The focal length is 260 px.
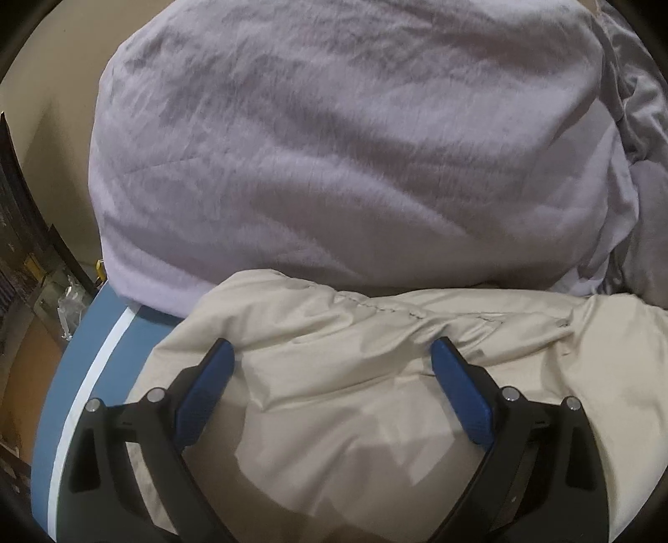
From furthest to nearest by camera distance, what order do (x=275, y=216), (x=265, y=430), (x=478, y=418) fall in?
(x=275, y=216)
(x=265, y=430)
(x=478, y=418)

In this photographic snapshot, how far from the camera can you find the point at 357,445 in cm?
8.8

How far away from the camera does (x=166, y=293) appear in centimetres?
18.0

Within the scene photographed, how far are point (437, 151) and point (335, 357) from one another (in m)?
0.091

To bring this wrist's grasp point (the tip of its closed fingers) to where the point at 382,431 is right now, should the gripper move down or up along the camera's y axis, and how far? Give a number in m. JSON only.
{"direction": "down", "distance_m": 0.032}

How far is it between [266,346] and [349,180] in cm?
8.1

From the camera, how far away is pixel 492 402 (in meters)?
0.065

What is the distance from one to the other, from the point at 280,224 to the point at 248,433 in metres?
0.095

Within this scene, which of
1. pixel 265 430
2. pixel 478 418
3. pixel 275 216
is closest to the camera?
pixel 478 418

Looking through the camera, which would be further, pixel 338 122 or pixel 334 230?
pixel 334 230

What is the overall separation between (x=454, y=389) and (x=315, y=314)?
0.221ft

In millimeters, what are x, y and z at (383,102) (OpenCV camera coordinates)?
(19, -63, 79)

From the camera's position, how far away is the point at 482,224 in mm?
99

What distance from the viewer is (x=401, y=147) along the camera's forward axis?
0.086 meters

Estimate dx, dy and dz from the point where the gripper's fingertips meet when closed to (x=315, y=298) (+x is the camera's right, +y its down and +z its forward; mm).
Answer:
(-8, -23, -12)

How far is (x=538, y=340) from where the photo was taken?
0.321ft

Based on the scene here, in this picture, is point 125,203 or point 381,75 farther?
point 125,203

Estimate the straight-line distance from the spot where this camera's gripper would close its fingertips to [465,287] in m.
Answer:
0.079

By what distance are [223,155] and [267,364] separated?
0.097 m

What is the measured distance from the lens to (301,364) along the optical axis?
104 millimetres

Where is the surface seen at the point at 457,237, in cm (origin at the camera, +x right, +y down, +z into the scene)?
(5.6, -1.6, 10.5)

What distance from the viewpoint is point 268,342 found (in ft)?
0.365

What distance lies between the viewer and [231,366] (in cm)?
10.3

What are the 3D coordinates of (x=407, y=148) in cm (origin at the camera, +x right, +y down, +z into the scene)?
(2.8, -4.7, 8.5)

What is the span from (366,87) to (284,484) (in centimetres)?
15.7

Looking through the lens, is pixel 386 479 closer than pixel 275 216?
Yes

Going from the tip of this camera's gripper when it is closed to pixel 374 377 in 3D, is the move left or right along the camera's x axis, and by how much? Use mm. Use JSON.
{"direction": "right", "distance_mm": 19}
